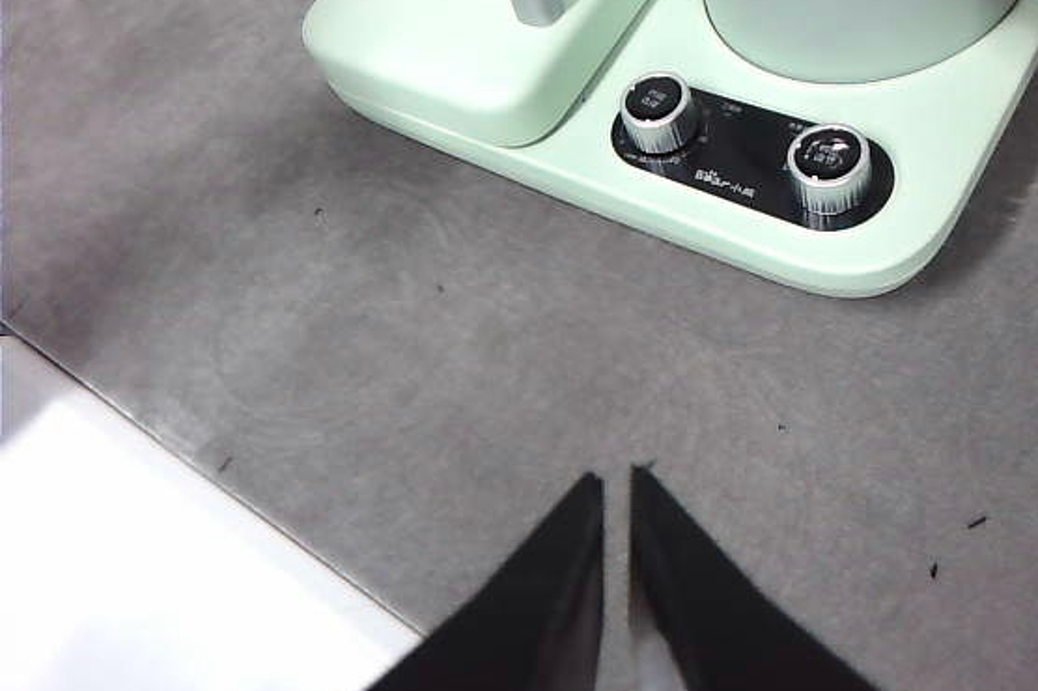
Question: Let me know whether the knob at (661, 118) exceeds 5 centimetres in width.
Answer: no

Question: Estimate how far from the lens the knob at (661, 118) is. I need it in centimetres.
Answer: approx. 38.0 centimetres

